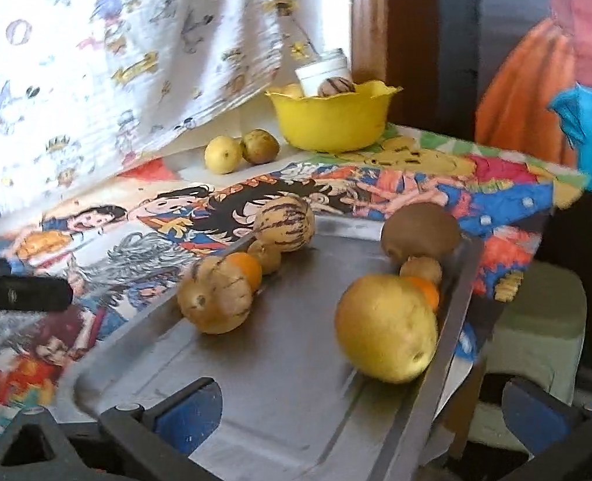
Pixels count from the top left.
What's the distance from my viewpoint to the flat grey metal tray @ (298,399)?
219 mm
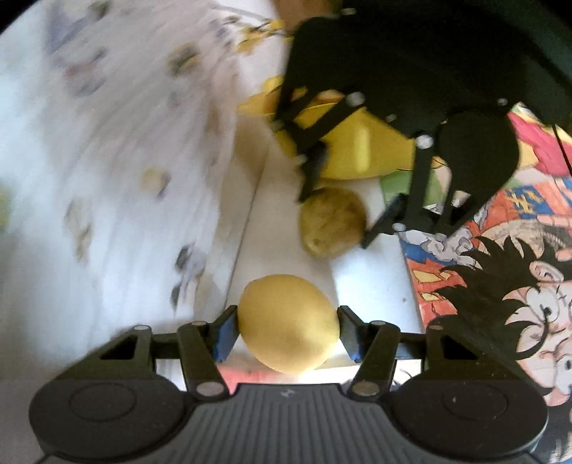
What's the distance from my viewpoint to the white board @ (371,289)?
173 mm
